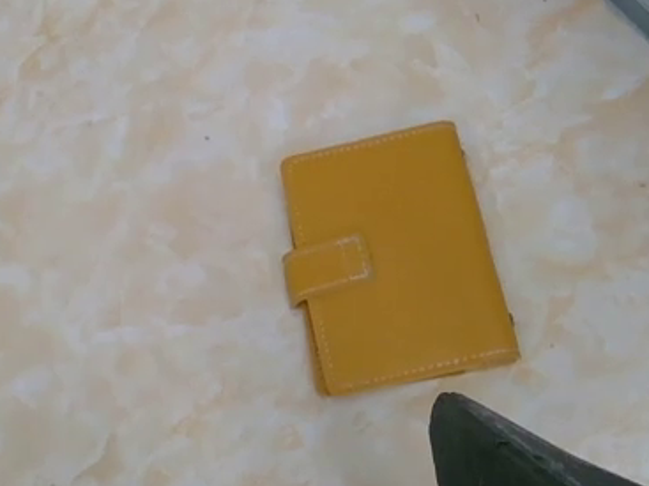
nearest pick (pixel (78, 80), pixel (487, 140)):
pixel (487, 140)
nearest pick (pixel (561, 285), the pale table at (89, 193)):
pixel (561, 285)
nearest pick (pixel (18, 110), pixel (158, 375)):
pixel (158, 375)
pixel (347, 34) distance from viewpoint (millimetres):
379
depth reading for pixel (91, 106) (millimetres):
395
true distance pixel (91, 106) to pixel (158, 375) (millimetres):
154
